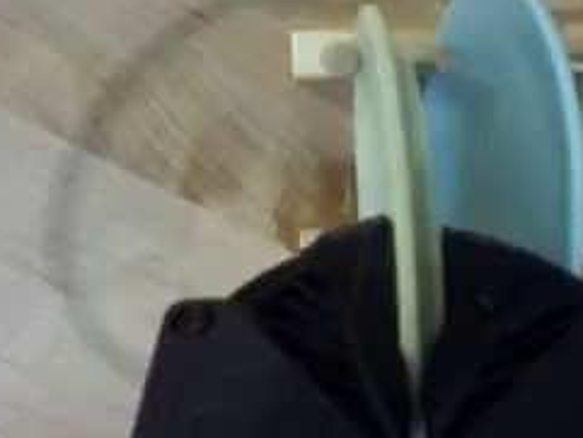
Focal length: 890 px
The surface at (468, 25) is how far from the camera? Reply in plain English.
From the lens, the surface at (468, 25) is about 23.3 cm away.
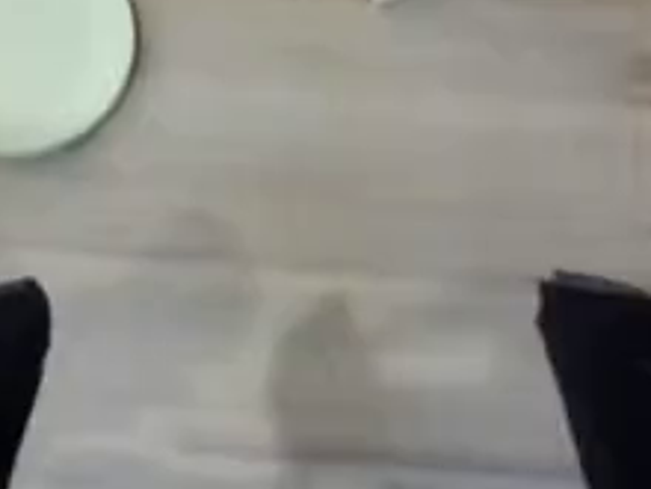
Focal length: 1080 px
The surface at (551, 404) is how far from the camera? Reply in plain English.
From the lens, the surface at (551, 404) is about 50.8 cm away.
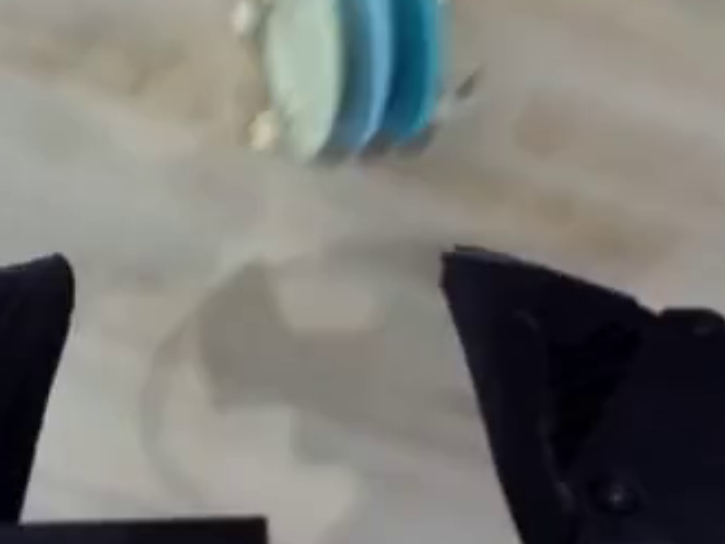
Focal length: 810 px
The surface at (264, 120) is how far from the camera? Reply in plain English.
From the lens, the surface at (264, 120) is about 45.2 cm away.
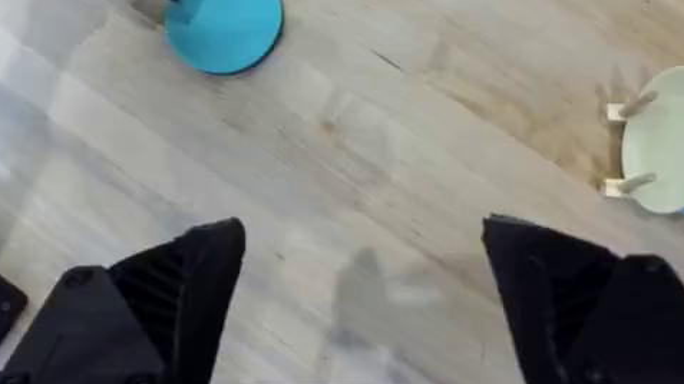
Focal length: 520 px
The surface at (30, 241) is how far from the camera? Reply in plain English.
From the lens, the surface at (30, 241) is about 51.9 cm away.
